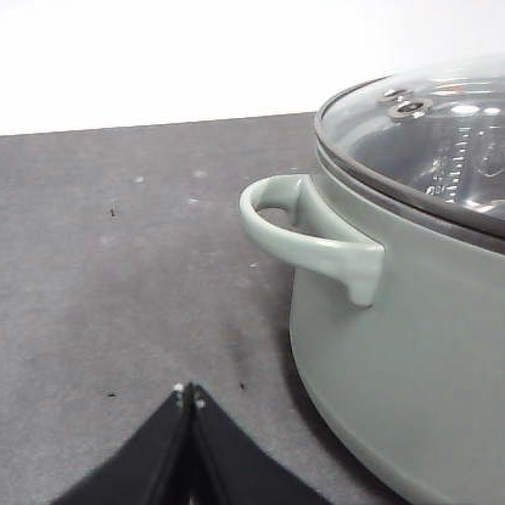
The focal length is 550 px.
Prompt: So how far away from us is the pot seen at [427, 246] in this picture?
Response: 7.0 in

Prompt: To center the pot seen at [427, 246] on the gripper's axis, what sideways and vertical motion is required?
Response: right 3.0 in and up 0.9 in

